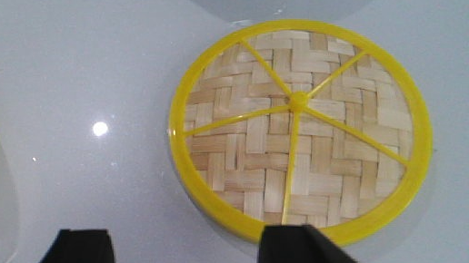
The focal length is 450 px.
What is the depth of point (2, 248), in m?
0.383
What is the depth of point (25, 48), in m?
0.480
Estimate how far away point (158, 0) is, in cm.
49.3
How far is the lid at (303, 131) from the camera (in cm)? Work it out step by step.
Physical size ≈ 21.7 cm
Endpoints: (169, 127), (430, 135)
Size in the image = √((430 - 169)² + (135 - 127)²) = 261 px
Distance from the camera = focal length × physical size / size in the image = 450 × 21.7 / 261 = 37.4 cm
